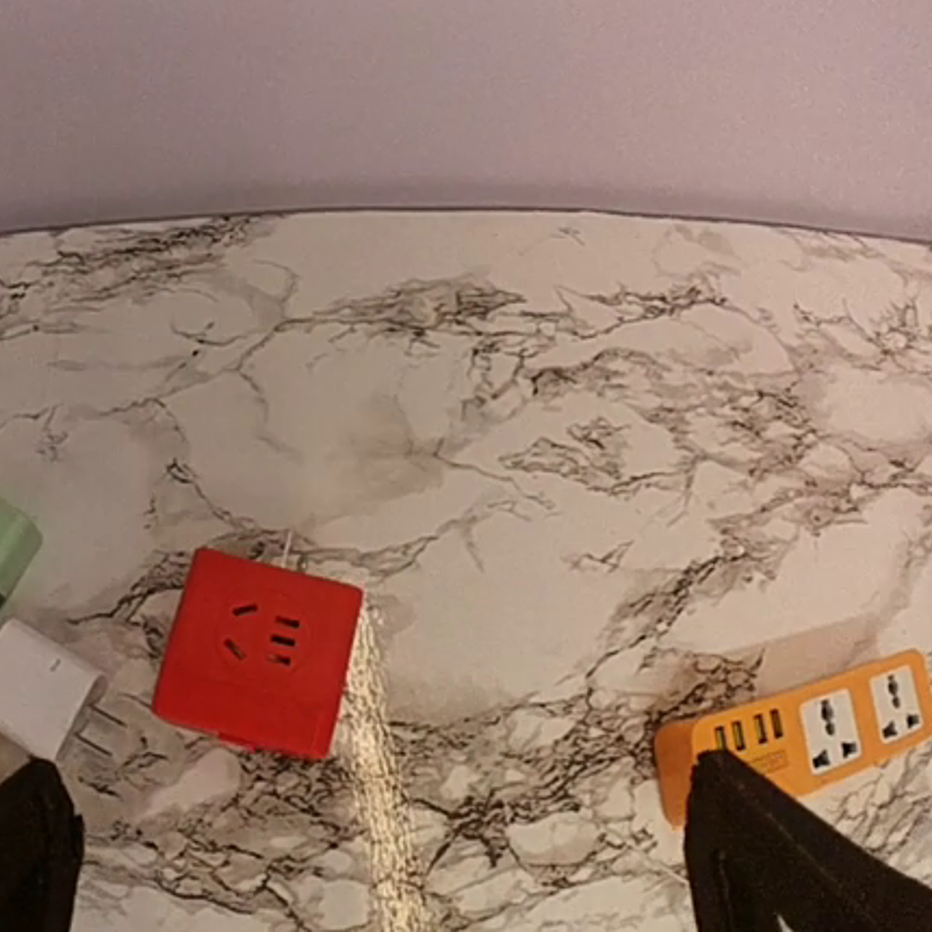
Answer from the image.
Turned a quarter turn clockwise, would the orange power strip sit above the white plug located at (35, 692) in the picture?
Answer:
no
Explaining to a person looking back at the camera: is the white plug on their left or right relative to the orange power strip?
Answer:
right
